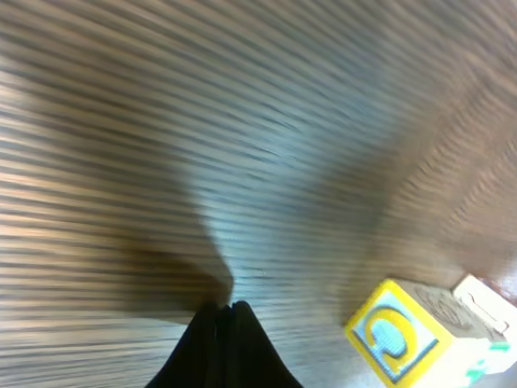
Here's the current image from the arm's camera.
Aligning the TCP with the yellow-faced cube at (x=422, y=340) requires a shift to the right.
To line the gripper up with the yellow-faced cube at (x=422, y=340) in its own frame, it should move 0.066 m right and 0.023 m down.
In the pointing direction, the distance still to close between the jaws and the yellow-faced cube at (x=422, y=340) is 0.012 m.
